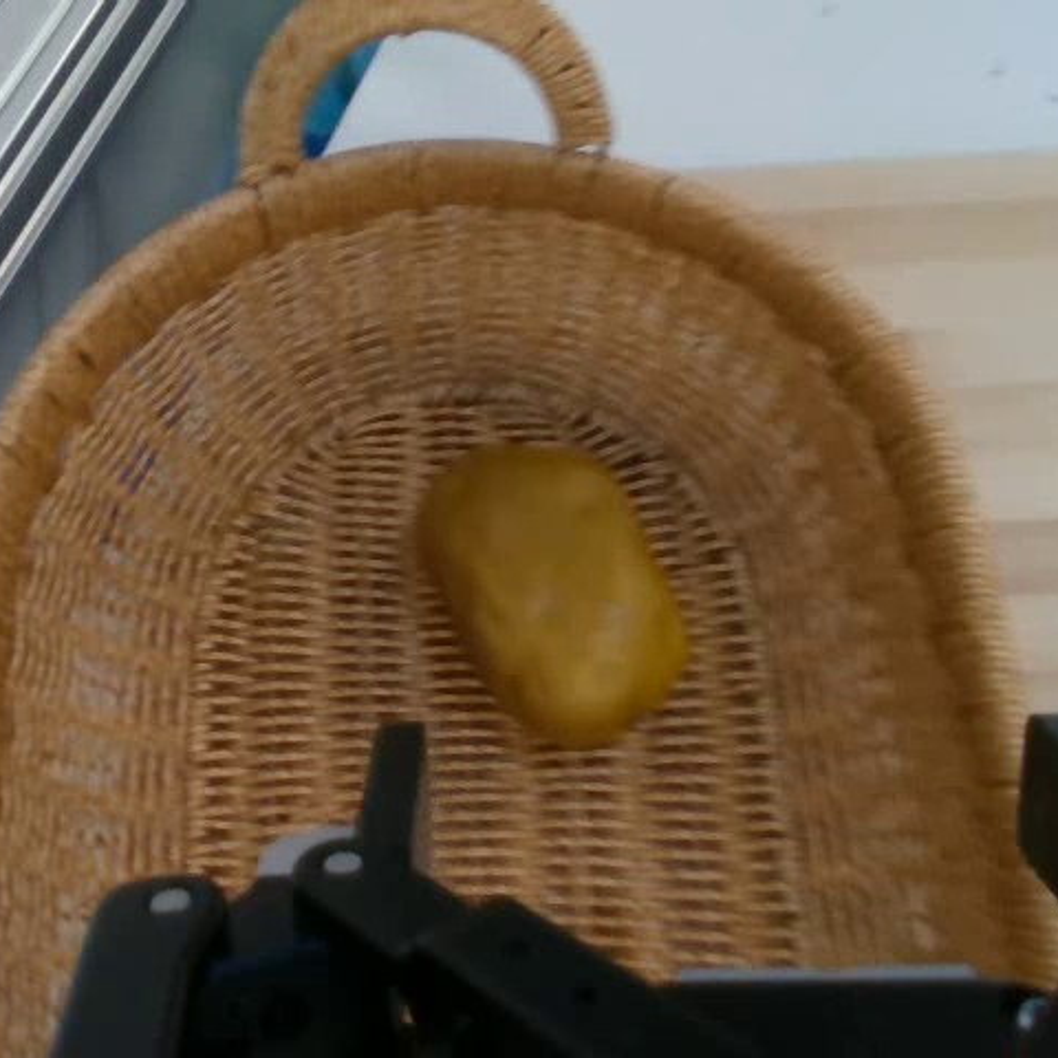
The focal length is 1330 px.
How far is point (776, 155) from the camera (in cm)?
50.2
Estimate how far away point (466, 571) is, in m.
0.36
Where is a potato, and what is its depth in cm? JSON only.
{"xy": [536, 549], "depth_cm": 35.7}
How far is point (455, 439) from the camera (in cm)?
43.1
